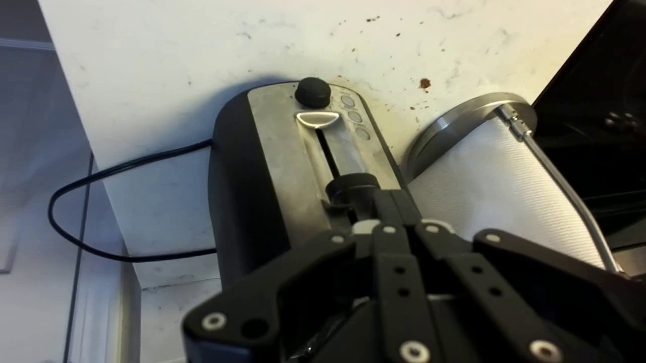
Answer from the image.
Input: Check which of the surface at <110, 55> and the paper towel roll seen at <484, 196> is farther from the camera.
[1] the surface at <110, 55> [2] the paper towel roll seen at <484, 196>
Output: 2
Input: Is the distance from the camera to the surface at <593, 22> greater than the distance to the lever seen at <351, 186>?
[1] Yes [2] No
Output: 1
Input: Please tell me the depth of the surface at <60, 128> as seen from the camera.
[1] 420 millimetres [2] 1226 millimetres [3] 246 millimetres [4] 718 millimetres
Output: 4
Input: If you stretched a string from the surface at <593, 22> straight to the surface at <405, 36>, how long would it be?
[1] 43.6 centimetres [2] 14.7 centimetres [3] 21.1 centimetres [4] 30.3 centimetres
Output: 3
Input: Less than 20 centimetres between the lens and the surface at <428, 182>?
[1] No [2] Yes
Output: 1
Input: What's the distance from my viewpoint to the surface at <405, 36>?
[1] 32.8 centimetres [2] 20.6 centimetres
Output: 1
